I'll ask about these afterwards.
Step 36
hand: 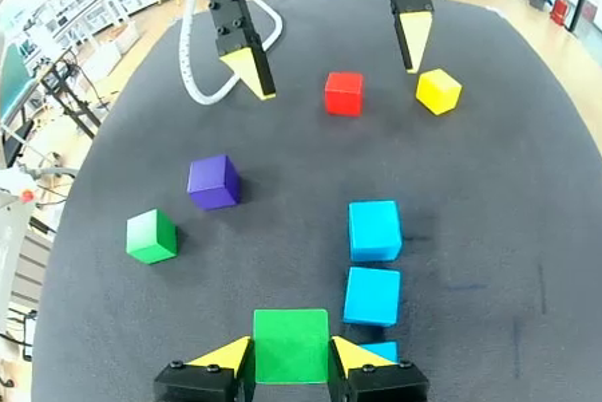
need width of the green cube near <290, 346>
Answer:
2.7 centimeters
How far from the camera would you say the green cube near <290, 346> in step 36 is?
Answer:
9.7 centimeters
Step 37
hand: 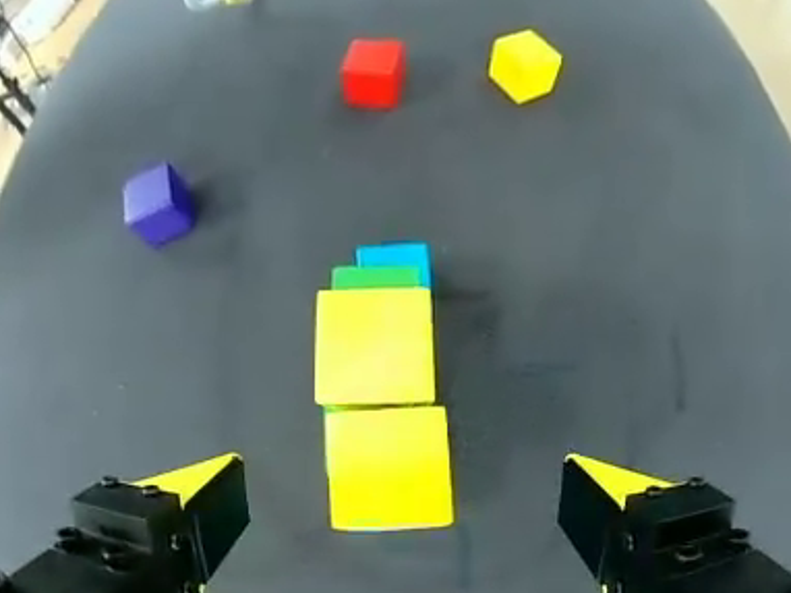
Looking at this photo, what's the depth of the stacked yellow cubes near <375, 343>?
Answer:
11.0 centimeters
